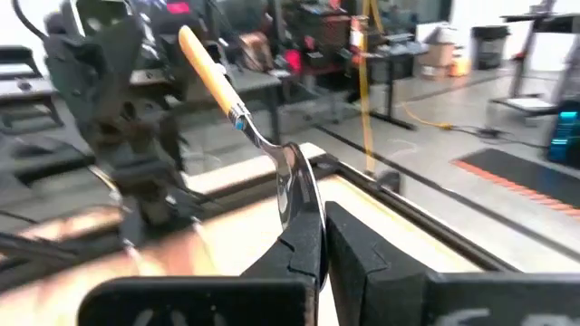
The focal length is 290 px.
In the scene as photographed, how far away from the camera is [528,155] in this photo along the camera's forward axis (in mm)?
2338

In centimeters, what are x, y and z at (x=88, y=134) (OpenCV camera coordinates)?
(-21.5, -2.9, 30.2)

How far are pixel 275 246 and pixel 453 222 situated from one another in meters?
1.907

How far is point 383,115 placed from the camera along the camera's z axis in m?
3.414

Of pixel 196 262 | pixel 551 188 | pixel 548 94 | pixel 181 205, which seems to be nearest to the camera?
pixel 196 262

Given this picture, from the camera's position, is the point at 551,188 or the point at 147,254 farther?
the point at 551,188

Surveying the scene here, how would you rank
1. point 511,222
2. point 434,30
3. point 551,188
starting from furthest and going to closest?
point 434,30 → point 551,188 → point 511,222

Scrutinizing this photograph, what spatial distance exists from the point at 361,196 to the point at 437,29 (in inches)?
200.03

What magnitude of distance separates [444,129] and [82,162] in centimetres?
304.0

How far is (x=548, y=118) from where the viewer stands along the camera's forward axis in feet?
9.726

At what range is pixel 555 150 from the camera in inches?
87.27

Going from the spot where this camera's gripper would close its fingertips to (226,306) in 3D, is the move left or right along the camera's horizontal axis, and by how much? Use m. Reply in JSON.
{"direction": "left", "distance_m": 0.019}

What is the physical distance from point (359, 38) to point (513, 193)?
1553 millimetres

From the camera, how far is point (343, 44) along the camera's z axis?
7.323 feet

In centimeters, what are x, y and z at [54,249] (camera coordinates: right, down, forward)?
(-35.7, 12.9, 43.0)

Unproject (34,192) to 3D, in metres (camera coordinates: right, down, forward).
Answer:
(-0.604, 0.070, 0.673)

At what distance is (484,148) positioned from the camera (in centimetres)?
252.4

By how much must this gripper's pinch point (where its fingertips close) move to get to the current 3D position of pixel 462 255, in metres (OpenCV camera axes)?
(0.220, 0.112, 0.299)

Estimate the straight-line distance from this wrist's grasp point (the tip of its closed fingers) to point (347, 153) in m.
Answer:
2.579

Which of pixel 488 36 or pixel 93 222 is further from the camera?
pixel 488 36

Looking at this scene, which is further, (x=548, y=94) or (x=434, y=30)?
(x=434, y=30)

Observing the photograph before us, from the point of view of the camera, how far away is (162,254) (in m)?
0.460

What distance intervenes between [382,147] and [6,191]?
251.6 cm

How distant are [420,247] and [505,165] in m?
2.298

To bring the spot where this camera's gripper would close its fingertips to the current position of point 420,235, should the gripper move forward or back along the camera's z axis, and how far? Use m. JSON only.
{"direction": "forward", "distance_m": 0.342}

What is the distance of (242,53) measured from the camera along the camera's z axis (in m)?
2.433

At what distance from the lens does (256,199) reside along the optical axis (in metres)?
0.570
